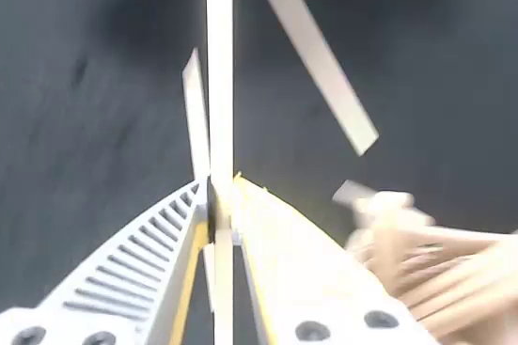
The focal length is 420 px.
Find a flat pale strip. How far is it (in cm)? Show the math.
Location: (320, 55)
Edge pixels: (304, 64), (330, 49)
Apparent size = √((330 − 304)² + (64 − 49)²) = 30 px
Real size ≈ 3.2 cm
Depth = focal length × real size ÷ apparent size = 420 × 3.2 ÷ 30 = 44.8 cm
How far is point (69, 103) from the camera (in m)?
0.403
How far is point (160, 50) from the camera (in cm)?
43.3
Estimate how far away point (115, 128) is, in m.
0.398
